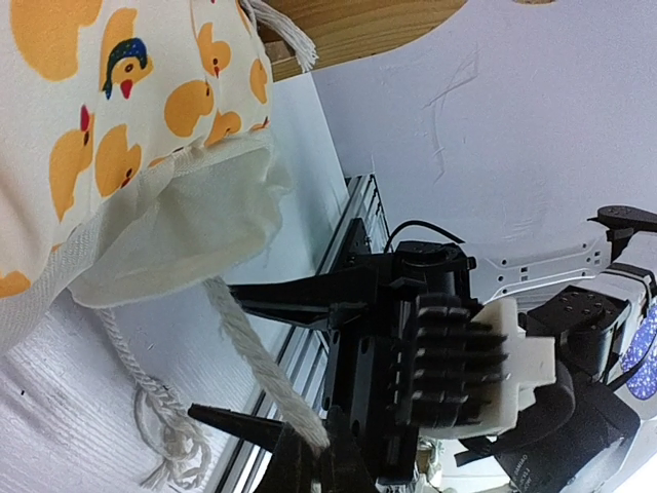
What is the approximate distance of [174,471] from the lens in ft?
0.574

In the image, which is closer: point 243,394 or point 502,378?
point 502,378

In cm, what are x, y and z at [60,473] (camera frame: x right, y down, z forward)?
(-12.4, 11.1, 10.9)

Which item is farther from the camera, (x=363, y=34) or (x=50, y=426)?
(x=363, y=34)

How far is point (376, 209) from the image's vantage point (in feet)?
1.907

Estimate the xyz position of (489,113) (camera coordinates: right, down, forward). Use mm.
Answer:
(240, -181, 436)

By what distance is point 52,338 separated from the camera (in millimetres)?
125

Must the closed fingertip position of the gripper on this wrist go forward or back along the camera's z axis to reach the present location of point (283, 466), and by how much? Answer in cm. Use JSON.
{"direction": "back", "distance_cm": 3.0}

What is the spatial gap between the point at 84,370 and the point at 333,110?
18.15 inches

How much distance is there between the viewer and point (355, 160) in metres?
0.539

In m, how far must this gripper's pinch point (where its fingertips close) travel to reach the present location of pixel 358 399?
0.062

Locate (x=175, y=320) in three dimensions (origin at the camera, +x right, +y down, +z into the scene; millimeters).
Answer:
(-89, 49, 201)

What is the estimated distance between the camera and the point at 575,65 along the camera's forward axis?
35.0 centimetres

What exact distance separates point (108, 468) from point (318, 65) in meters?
0.246

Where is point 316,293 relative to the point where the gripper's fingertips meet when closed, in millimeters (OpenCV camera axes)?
(-1, -29, 67)

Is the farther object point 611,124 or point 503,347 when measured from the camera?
point 611,124

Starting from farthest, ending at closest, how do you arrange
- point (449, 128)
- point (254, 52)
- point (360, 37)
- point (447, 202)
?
point (447, 202) → point (449, 128) → point (360, 37) → point (254, 52)

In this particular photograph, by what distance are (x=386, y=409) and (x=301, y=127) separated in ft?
1.071

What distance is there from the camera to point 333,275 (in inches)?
6.45

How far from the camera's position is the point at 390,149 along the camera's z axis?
0.514 meters

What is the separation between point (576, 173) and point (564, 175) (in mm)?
22

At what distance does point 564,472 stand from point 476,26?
1.570 feet

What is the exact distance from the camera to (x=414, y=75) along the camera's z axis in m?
0.437

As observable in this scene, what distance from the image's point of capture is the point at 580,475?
98 mm

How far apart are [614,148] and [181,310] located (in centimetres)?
59.6

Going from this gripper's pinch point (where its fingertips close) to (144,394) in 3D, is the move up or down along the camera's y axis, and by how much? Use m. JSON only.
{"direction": "down", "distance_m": 0.035}

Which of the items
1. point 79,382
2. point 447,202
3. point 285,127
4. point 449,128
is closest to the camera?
point 79,382
